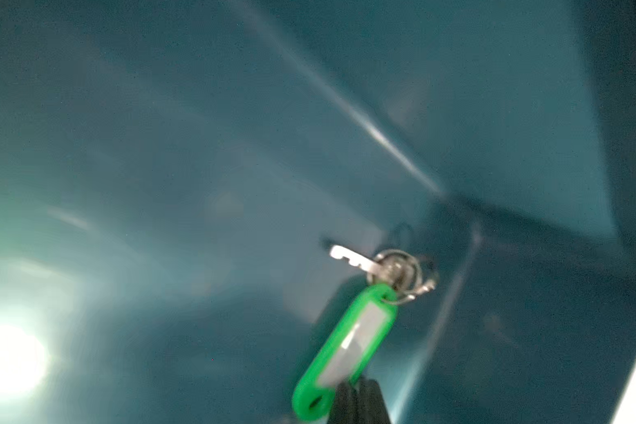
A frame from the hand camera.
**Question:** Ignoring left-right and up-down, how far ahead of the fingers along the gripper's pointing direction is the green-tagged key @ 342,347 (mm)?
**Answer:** 14 millimeters

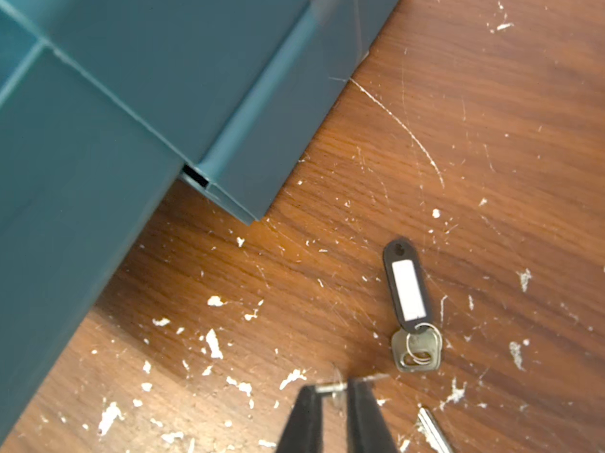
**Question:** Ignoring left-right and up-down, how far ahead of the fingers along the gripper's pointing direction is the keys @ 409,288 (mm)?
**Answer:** 87 millimeters

